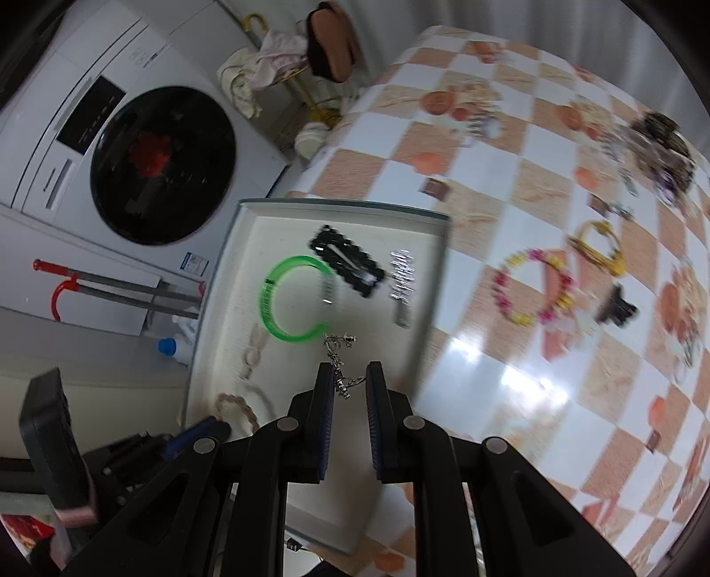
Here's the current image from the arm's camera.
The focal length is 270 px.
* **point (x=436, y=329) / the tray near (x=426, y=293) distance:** 3 cm
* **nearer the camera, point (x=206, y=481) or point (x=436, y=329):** point (x=206, y=481)
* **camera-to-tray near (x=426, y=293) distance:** 21 cm
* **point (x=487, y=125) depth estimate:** 22 cm
